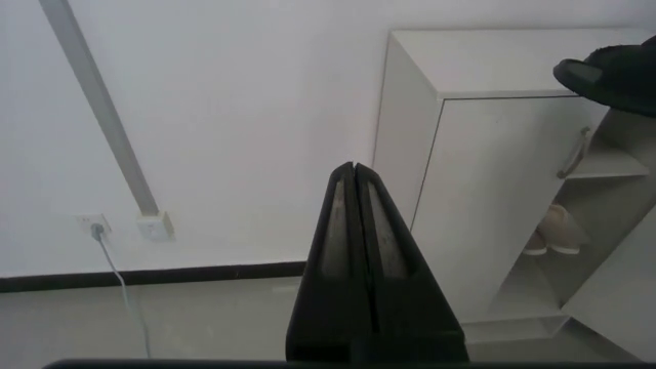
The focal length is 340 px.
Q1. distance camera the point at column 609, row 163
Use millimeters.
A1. 653 mm.

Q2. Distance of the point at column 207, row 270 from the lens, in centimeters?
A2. Looks like 100.5 cm.

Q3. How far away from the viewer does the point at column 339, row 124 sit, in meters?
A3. About 0.733 m.

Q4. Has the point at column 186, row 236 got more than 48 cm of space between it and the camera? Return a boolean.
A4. True

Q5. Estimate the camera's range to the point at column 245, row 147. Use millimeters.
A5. That's 748 mm.

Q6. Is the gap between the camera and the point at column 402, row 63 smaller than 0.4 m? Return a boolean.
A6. False

